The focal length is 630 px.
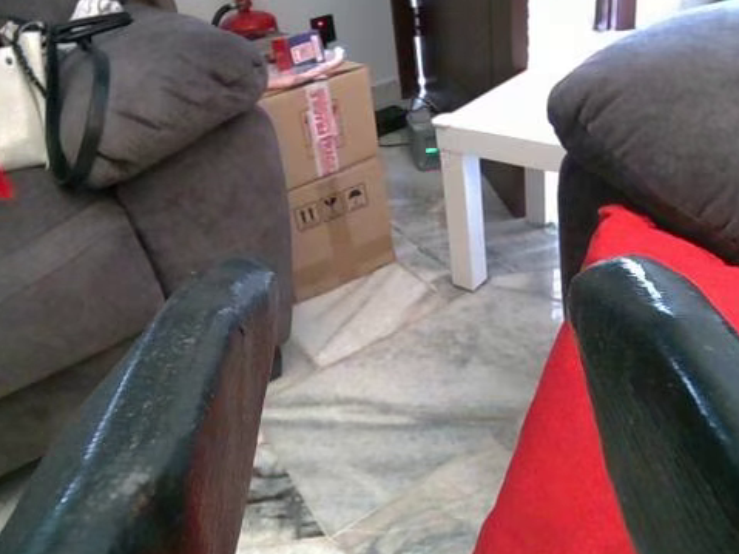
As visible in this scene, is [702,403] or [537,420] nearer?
[702,403]

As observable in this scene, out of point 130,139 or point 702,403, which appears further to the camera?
point 130,139

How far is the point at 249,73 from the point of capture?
0.779 meters

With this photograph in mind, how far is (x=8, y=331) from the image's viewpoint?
0.739 meters

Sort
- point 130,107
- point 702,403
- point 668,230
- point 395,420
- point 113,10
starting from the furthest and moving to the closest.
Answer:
point 113,10, point 395,420, point 130,107, point 668,230, point 702,403

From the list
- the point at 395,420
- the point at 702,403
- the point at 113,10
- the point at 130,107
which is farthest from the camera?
the point at 113,10

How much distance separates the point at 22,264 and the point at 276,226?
0.325 meters

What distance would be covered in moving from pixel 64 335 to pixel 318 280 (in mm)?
503

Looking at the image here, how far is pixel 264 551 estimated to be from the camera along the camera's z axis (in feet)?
2.630

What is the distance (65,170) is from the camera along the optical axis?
0.758 m

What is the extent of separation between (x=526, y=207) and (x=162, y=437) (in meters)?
1.303

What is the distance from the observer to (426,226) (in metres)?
1.366

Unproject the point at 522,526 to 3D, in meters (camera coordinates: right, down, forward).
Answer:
(0.113, 0.185, 0.470)

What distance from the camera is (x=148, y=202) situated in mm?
795

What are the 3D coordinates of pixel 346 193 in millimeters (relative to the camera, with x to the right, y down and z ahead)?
(-43, -155, 1151)

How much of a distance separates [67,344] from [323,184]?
1.670 feet

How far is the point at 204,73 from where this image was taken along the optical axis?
74.5 cm

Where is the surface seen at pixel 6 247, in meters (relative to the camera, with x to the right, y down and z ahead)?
(-0.419, -0.034, 0.726)

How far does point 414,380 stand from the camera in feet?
3.281

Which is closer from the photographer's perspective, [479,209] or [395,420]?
[395,420]

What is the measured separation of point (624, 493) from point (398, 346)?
983 mm

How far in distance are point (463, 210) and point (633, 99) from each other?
580 millimetres

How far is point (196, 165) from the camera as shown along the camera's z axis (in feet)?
2.643
